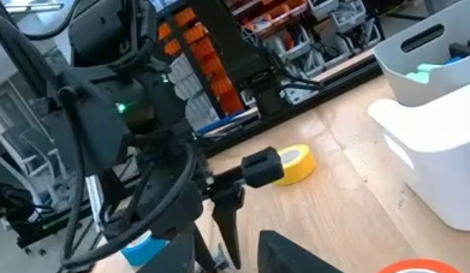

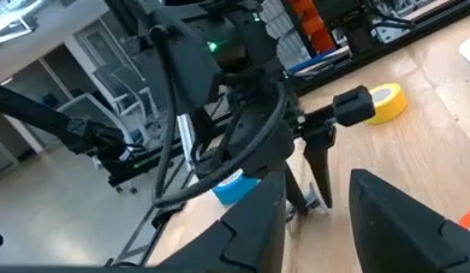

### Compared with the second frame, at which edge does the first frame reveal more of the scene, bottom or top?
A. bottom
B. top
B.

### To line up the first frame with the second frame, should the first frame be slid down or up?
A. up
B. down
A.

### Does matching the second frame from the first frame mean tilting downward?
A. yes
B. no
A.

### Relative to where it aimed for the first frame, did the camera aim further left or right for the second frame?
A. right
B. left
B.

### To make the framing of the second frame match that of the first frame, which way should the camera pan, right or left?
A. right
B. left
A.

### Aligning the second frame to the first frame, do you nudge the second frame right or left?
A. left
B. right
A.

